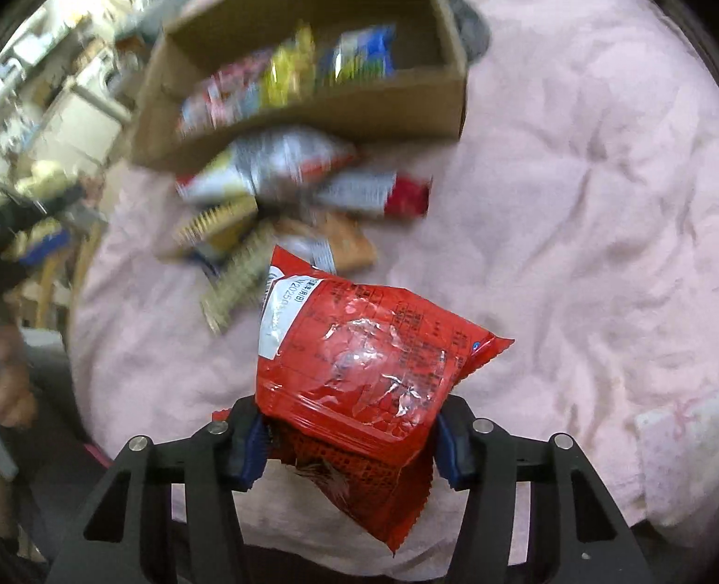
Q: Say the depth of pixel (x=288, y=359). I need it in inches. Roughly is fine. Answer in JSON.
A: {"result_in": 3}
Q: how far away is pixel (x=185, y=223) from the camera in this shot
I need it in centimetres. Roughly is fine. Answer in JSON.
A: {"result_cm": 24}
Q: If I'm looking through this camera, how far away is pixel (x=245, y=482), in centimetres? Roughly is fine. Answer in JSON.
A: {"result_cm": 6}
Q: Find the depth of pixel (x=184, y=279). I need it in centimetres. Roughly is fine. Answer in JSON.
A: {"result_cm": 22}
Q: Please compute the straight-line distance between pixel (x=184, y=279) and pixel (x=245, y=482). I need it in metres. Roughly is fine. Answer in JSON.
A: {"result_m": 0.21}
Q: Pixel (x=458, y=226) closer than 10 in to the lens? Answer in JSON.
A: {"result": true}
